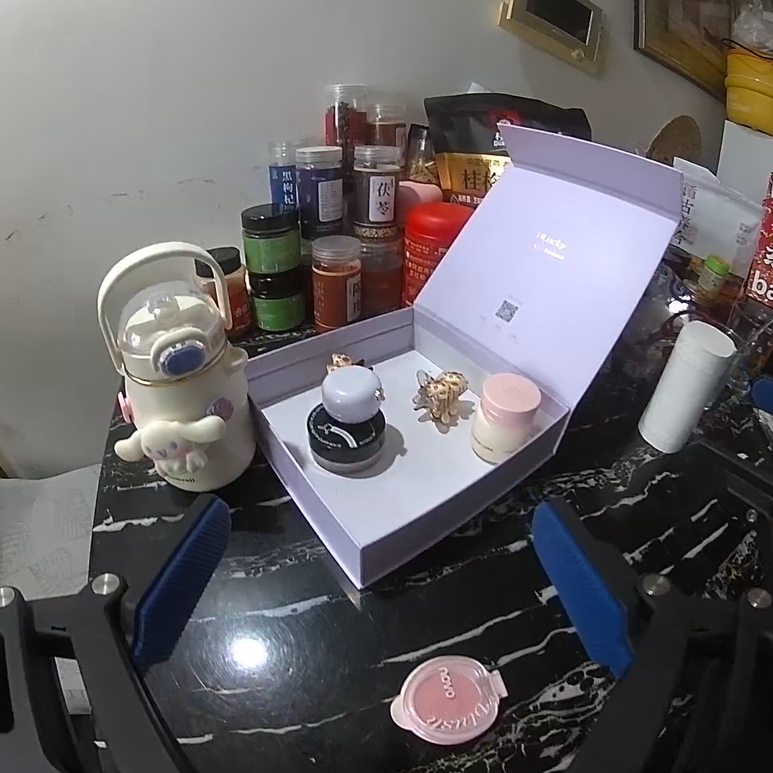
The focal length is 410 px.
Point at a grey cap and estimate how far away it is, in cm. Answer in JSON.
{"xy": [352, 393], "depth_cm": 32.8}
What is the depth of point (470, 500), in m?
0.292
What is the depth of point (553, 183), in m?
0.396
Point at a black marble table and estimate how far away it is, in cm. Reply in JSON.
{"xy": [289, 708], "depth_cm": 19.0}
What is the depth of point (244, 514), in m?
0.309
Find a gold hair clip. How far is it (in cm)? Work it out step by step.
Location: (441, 396)
Endpoints: (436, 423), (444, 371)
Apparent span = sqrt((444 - 436)^2 + (423 - 371)^2) = 53 px
Physical span: about 5.1 cm
Distance = focal length * physical span / apparent span = 410 * 5.1 / 53 = 39.5 cm
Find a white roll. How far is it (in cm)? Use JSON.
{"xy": [687, 387], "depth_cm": 32.6}
